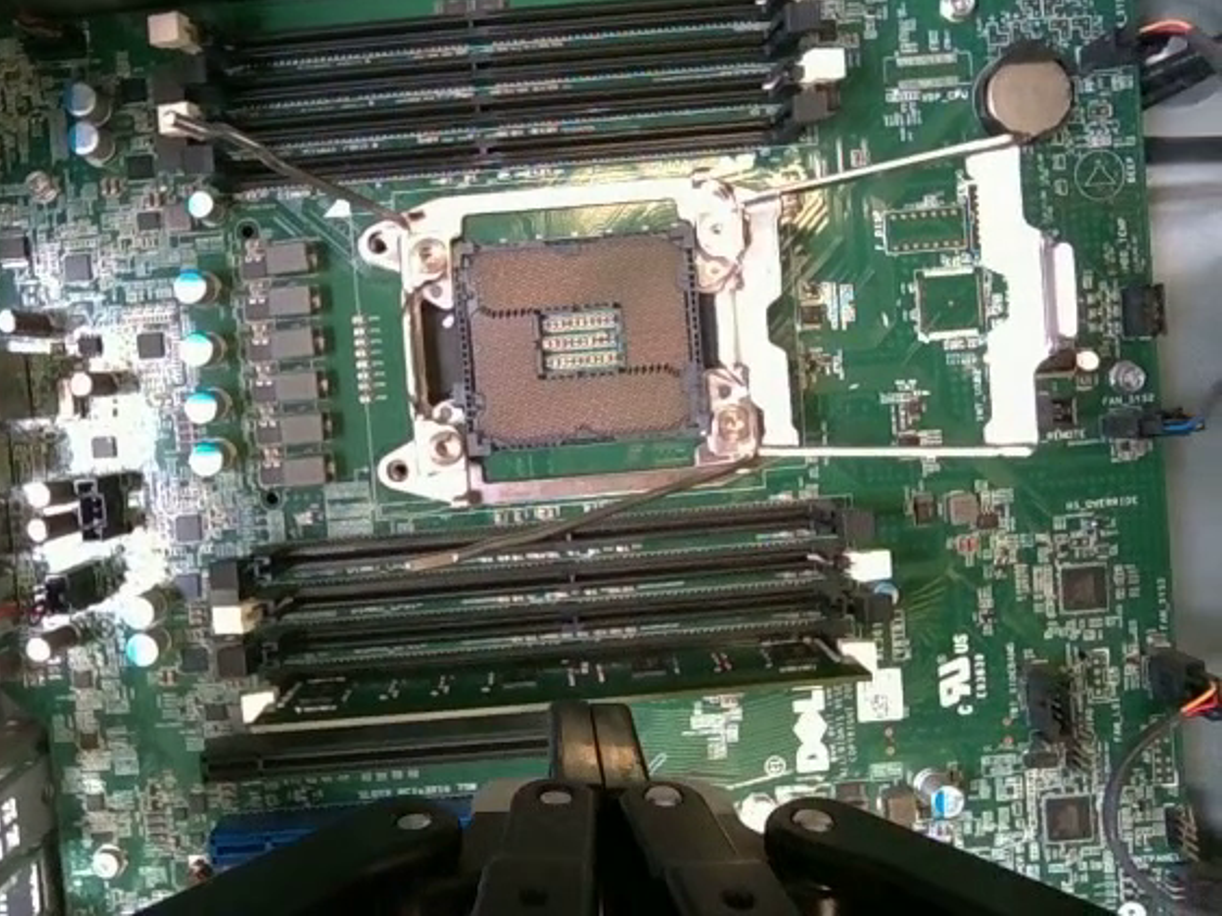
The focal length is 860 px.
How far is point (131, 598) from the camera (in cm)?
20.7
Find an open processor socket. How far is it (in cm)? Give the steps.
Position in the image: (584, 339)
Edge pixels: (406, 354), (763, 326)
Span in pixels = sqrt((763 - 406)^2 + (354 - 326)^2) = 358 px
Real span ≈ 8.6 cm
Depth = focal length * real span / span in pixels = 860 * 8.6 / 358 = 20.7 cm
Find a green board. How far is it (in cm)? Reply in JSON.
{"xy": [919, 289], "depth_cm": 21.2}
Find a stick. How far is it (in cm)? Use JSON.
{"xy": [537, 684], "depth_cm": 19.9}
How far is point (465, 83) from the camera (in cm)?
20.9
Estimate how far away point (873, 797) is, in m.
0.215
